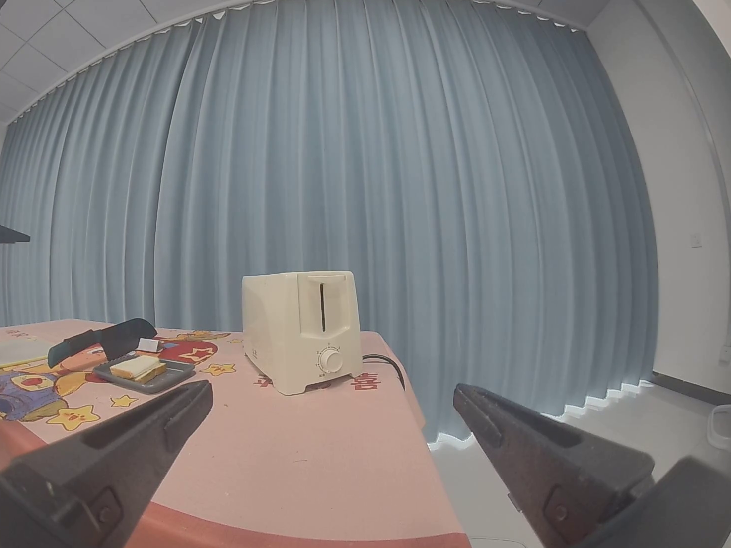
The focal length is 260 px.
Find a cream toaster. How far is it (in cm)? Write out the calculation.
Position in the image: (300, 319)
Opposite edges: (297, 272), (305, 389)
Span in pixels = √((305 - 297)² + (389 - 272)²) = 117 px
Real span ≈ 15.5 cm
Distance from the camera = focal length · real span / span in pixels = 260 · 15.5 / 117 = 34.4 cm
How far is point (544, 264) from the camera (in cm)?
110.5
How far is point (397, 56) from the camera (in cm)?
123.3
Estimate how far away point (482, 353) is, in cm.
112.0
